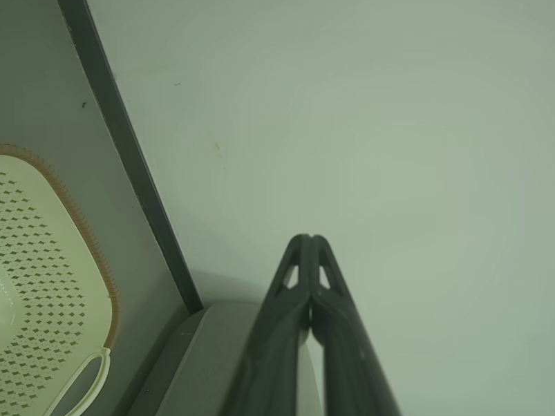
Input: Which has more distance from the camera: the spot at pixel <85, 156> or the spot at pixel <300, 1>?
Output: spot at pixel <85, 156>
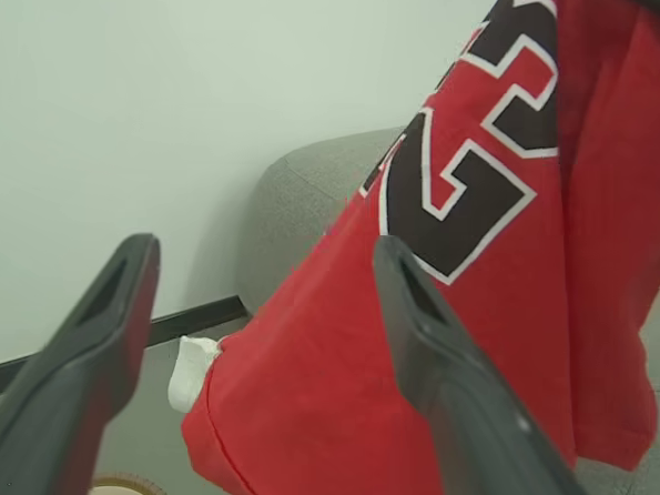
Input: Which has more distance from the camera: the spot at pixel <18, 33> or the spot at pixel <331, 1>?
Output: spot at pixel <331, 1>
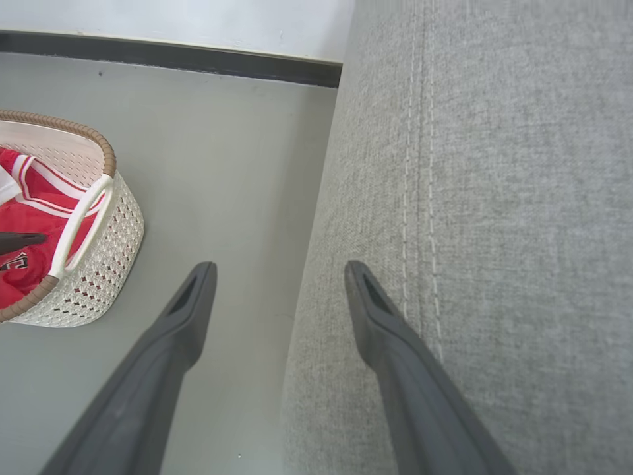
Input: Which has more distance from the camera: the spot at pixel <184, 94> or the spot at pixel <490, 385>?
Output: spot at pixel <184, 94>
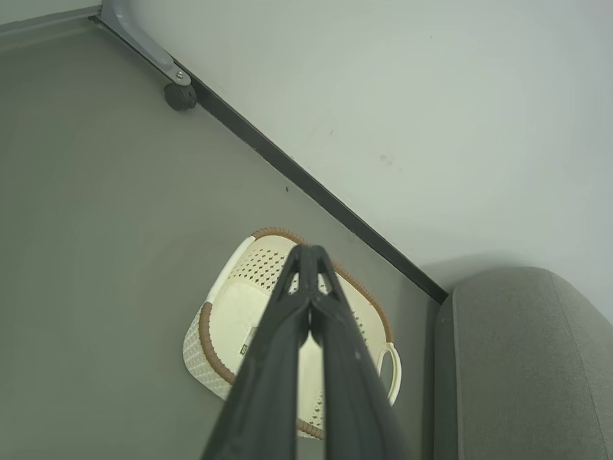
Input: Which has more distance from the camera: the spot at pixel <1, 363> or the spot at pixel <403, 214>?
Output: spot at pixel <403, 214>
